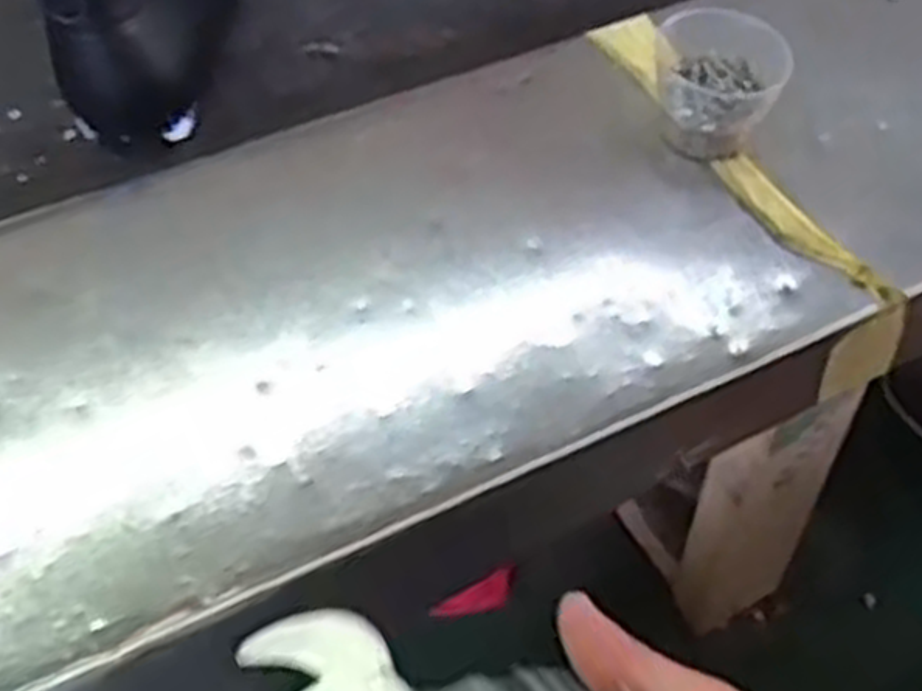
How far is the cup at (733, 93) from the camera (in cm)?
61.6
